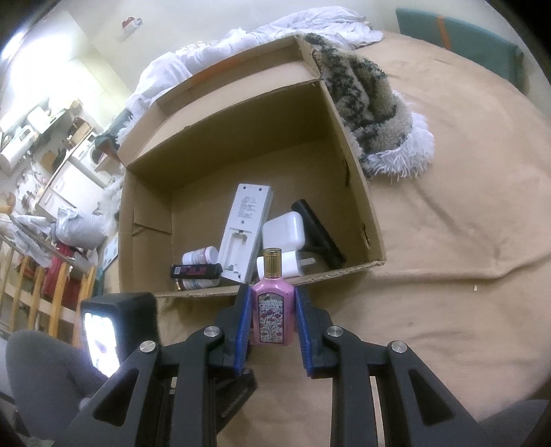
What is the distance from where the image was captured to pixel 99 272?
4.046 ft

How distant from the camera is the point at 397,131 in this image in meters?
0.227

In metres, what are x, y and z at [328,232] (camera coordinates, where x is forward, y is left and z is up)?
(0.240, -0.063, 0.007)

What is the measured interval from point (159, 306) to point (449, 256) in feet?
1.323

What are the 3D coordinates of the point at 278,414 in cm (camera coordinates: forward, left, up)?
(16.4, -0.5, -18.3)

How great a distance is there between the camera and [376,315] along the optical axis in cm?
18.4

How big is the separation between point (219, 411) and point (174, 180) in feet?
1.041

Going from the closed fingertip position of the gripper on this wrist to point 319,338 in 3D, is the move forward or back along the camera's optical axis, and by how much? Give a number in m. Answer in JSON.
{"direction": "back", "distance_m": 0.054}

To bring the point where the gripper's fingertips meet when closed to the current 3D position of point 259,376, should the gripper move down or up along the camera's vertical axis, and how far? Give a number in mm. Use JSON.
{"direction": "down", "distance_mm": 113}

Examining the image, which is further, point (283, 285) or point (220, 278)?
point (220, 278)

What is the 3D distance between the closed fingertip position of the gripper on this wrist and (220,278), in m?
0.157

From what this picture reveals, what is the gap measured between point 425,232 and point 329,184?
13.3 cm

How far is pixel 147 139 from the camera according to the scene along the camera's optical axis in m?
0.287

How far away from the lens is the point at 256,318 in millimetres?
120

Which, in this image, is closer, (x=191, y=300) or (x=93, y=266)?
(x=191, y=300)

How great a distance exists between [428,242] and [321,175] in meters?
0.156

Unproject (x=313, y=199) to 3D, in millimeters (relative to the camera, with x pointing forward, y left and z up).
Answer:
(254, -48, 48)

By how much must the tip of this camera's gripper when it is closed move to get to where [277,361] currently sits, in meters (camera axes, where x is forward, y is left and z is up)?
(0.068, -0.002, -0.093)

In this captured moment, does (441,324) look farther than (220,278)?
No

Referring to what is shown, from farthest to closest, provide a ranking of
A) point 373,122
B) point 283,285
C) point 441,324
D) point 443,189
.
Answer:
1. point 373,122
2. point 443,189
3. point 441,324
4. point 283,285

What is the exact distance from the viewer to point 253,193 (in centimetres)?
26.0

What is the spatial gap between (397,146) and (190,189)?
12.59 inches

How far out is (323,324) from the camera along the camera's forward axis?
0.280 ft

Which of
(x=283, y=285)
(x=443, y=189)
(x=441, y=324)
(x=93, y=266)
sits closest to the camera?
(x=283, y=285)

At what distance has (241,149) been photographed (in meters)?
0.268

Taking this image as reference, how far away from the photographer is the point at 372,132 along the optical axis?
247 mm

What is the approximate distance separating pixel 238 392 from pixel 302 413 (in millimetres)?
92
